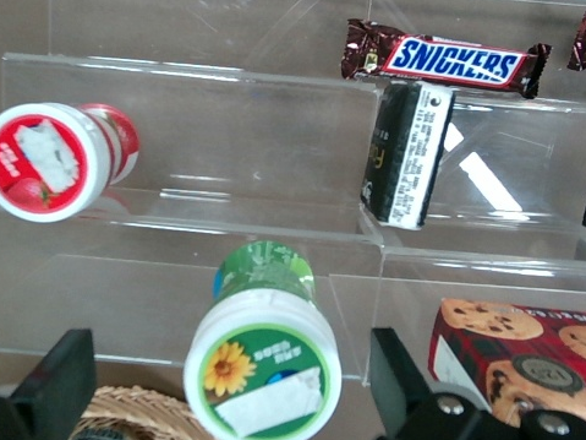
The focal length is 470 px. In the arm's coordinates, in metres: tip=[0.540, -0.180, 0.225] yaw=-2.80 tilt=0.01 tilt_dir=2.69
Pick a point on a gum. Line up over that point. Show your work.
Gum: pixel (261, 357)
Where the gripper would land: (235, 326)
Error right in the image ≈ 0.008 m
Error up in the image ≈ -0.010 m
Image right, in the arm's axes = (cos(yaw), sin(yaw)) = (cos(-2.80), sin(-2.80)) = (-0.942, -0.335)
Image up, in the arm's axes = (-sin(yaw), cos(yaw)) = (0.335, -0.942)
Move = error right × image right + error up × image up = 0.008 × (-0.942, -0.335) + (-0.010) × (0.335, -0.942) = (-0.011, 0.007) m
Goal = tip + move = (0.540, -0.180) + (-0.011, 0.007) = (0.529, -0.173) m
Distance to move = √((-0.011)² + 0.007²) = 0.013 m
Lined up before the move (within 0.02 m)? 0.013 < 0.02, so yes
